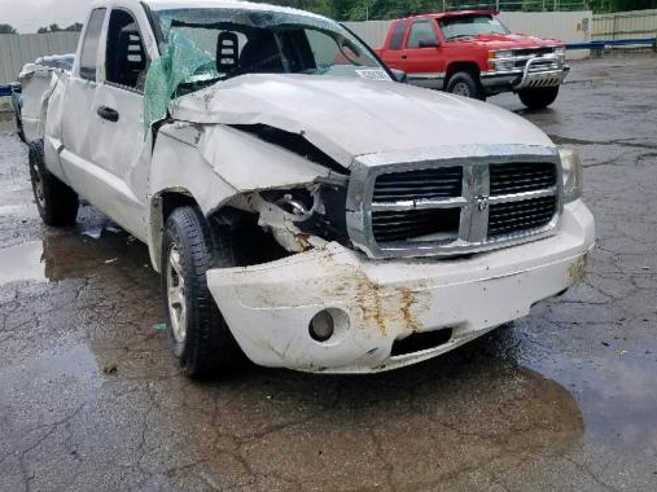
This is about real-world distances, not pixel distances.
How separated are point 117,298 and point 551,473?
9.74 feet

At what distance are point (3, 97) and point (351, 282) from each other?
67.8ft

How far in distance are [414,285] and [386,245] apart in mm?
196

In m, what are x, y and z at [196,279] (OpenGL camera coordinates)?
(-0.57, -0.14, -3.11)

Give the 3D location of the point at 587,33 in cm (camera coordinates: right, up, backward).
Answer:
(1241, 1021, -3456)

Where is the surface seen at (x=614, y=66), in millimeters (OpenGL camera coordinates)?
(10488, 6578, -26475)

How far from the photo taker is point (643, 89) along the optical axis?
1667cm

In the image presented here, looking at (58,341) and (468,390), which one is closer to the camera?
(468,390)

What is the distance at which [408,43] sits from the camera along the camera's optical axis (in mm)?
14190

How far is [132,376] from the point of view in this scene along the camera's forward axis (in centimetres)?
354

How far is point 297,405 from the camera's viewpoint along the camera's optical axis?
3.20m

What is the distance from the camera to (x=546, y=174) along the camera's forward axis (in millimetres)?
3243

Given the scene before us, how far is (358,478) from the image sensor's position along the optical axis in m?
2.68

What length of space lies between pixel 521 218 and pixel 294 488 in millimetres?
1490

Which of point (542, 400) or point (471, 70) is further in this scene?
point (471, 70)

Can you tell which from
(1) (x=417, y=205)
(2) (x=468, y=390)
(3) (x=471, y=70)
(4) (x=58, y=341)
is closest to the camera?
(1) (x=417, y=205)

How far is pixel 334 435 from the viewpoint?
296cm

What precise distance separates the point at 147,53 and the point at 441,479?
2.79 metres

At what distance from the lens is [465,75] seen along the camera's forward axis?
1303cm

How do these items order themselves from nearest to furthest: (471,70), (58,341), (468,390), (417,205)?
(417,205), (468,390), (58,341), (471,70)

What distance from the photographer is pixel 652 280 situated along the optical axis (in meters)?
4.54

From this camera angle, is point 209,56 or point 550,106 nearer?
point 209,56

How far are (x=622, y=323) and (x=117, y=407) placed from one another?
8.76 feet
